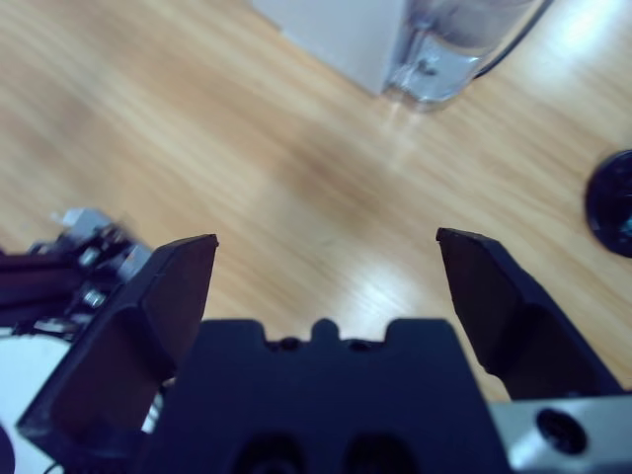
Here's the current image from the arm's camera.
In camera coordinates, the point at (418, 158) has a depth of 12.0 in.
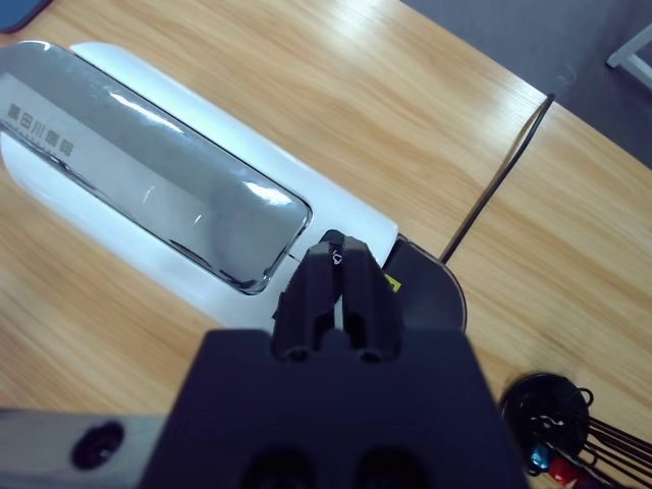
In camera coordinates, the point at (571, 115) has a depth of 15.2 in.
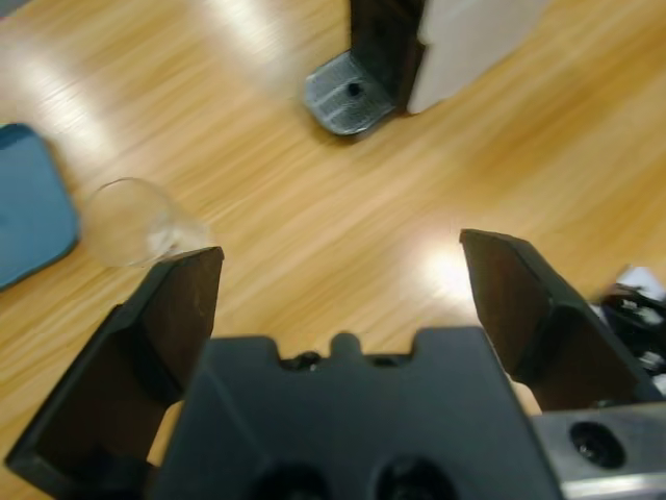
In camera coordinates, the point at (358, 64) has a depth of 12.9 in.
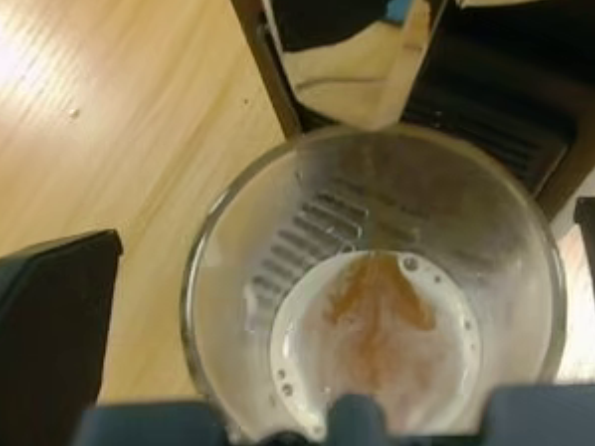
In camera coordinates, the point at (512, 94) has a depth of 4.4 in.
